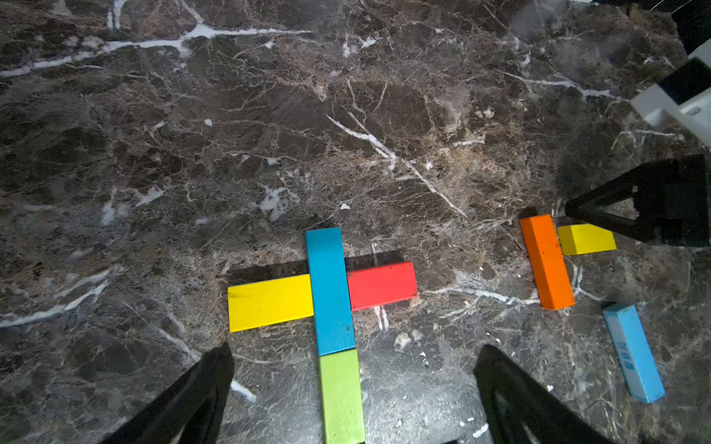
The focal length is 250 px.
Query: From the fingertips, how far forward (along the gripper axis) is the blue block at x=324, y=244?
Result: ~10.9 cm
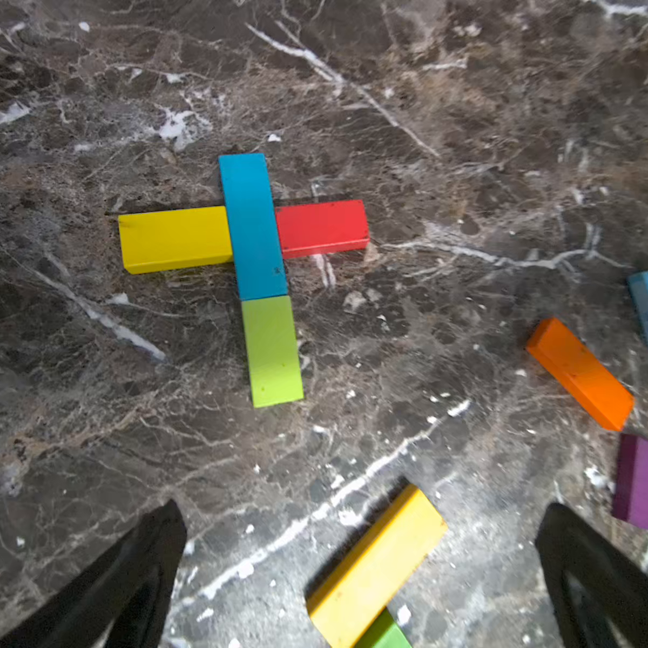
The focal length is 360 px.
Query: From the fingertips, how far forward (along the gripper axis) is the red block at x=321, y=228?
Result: ~17.6 cm
